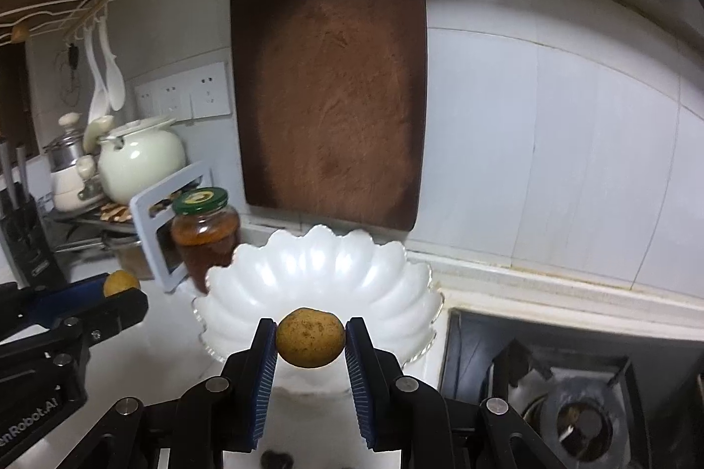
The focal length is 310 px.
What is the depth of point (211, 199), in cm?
39.4
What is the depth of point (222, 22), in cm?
37.2
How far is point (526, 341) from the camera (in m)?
0.31
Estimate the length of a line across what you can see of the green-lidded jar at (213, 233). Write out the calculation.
Real size ~ 9.5 cm
Endpoints: (178, 250), (239, 221)
Size in pixels = sqrt((239 - 178)**2 + (250 - 221)**2) = 68 px
